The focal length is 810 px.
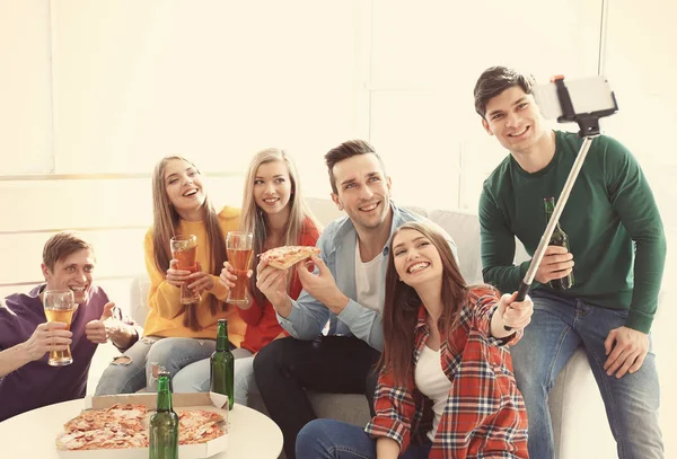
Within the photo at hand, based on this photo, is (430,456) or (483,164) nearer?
(430,456)

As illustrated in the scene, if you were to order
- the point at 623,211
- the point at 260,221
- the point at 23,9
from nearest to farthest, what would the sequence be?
1. the point at 623,211
2. the point at 260,221
3. the point at 23,9

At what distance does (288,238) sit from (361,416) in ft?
2.33

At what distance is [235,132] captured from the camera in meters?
5.33

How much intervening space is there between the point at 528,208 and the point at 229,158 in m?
3.09

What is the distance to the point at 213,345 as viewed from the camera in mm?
3082

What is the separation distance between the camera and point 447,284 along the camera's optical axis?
2.32 meters

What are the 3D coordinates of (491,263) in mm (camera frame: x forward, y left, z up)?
(2719, -513, -114)

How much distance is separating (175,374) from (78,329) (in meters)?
0.38

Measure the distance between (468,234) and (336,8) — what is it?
296 centimetres

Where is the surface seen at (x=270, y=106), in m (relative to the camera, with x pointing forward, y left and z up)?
(5.45, 0.46, 0.83)

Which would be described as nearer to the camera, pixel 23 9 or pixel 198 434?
pixel 198 434

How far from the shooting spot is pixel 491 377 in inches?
85.1

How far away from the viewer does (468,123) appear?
4879 mm

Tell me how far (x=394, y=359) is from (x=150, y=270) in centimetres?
128

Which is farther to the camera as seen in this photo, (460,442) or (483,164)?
(483,164)

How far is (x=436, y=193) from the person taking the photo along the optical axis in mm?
5164

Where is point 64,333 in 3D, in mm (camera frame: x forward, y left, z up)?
(2494, 842, -319)

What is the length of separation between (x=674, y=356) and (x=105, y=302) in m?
2.25

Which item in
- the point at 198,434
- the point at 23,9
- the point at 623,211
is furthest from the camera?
the point at 23,9

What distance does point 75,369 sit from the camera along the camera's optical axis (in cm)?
291

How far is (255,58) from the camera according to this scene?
537 centimetres

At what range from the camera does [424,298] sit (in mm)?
2346
